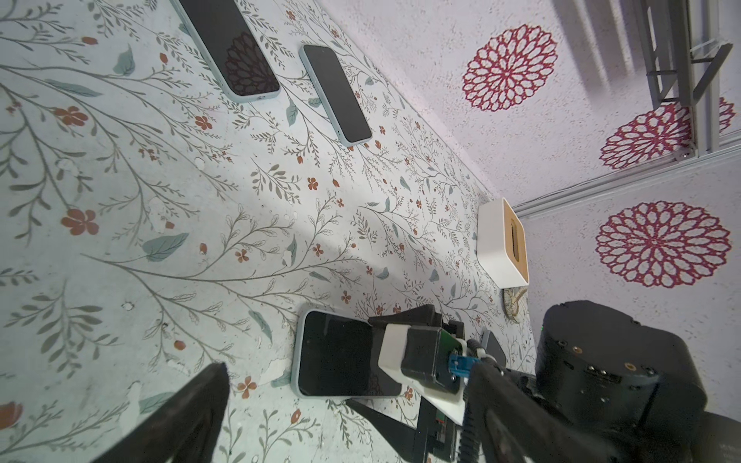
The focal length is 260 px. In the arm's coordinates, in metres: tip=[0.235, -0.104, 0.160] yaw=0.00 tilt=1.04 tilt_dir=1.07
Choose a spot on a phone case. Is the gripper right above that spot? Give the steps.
Phone case: pixel (232, 95)
Going straight down, the gripper lands at: (217, 361)
Offset right in the picture ≈ -0.029 m (measured parallel to the ground, though from here the point appears right of the landing spot)
Offset up in the picture ≈ 0.240 m
Picture right, in the arm's axes = (cos(yaw), sin(yaw)) = (cos(0.00), sin(0.00)) = (1.000, 0.000)
Picture up, in the arm's axes = (-sin(yaw), cos(yaw)) = (0.000, 1.000)
Move = offset right × picture right + offset up × picture up = -0.029 × (1.000, 0.000) + 0.240 × (0.000, 1.000) = (-0.029, 0.240) m
Target = tip + move = (0.235, -0.104) + (-0.029, 0.240) = (0.206, 0.136) m
Length of the move = √((-0.029)² + 0.240²) = 0.242 m
Lined up (within 0.02 m)? 0.242 ≥ 0.02, so no
